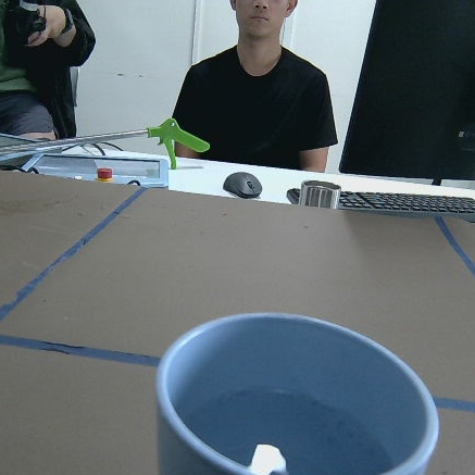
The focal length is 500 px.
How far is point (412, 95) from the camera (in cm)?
70.3
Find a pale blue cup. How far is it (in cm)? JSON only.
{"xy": [297, 385], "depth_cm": 18.2}
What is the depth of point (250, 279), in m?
0.46
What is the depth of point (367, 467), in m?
0.16
